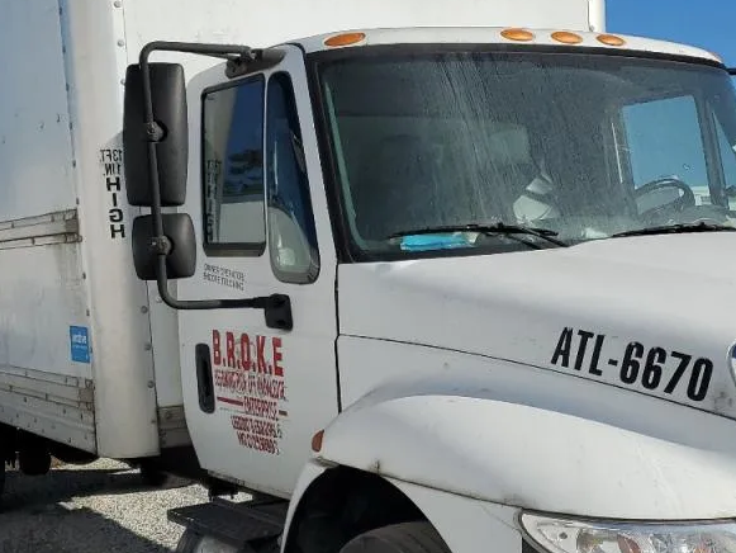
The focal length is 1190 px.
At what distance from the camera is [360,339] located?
3.55 m

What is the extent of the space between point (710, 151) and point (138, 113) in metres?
1.92

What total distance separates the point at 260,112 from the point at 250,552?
4.87ft

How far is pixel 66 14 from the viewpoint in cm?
463

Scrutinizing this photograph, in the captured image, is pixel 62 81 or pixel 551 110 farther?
pixel 62 81

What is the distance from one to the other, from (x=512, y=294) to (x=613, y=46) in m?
1.41

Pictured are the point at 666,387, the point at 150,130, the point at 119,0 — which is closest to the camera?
the point at 666,387

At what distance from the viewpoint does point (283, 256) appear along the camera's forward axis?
12.7ft

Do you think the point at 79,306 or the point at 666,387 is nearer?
the point at 666,387

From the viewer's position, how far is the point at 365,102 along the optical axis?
3708mm

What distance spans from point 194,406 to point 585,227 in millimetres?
1791

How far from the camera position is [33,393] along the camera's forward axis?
218 inches

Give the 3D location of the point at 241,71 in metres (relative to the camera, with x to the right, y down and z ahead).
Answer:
(-0.43, -0.69, 4.05)

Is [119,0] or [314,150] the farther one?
[119,0]

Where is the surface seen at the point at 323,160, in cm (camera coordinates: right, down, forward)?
(-13, -35, 365)

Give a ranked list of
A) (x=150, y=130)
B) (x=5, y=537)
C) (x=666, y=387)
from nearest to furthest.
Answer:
(x=666, y=387) < (x=150, y=130) < (x=5, y=537)

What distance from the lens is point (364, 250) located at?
3570mm

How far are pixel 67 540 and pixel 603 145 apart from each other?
519 centimetres

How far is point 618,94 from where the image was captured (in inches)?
158

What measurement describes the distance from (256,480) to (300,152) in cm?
125

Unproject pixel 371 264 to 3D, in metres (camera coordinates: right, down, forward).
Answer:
(0.01, -0.03, 3.52)

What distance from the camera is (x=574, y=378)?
2.91 meters

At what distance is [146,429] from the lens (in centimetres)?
470
